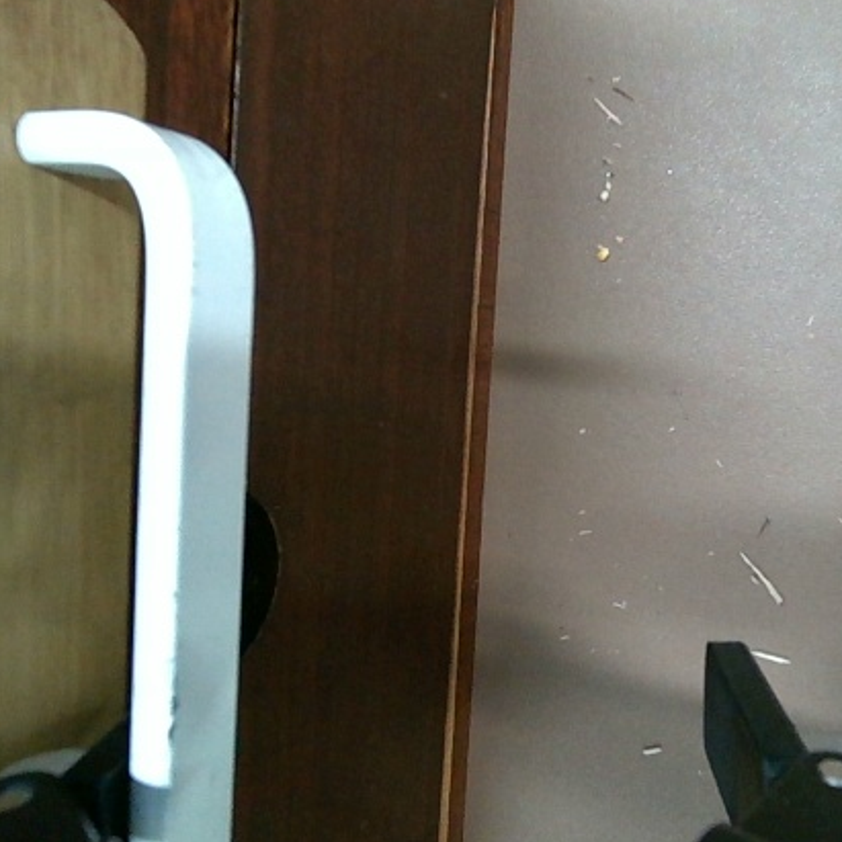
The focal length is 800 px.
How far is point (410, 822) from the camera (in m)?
0.236
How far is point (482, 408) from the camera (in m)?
0.254
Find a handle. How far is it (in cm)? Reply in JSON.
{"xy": [199, 269], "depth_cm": 9.8}
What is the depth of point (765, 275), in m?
0.220
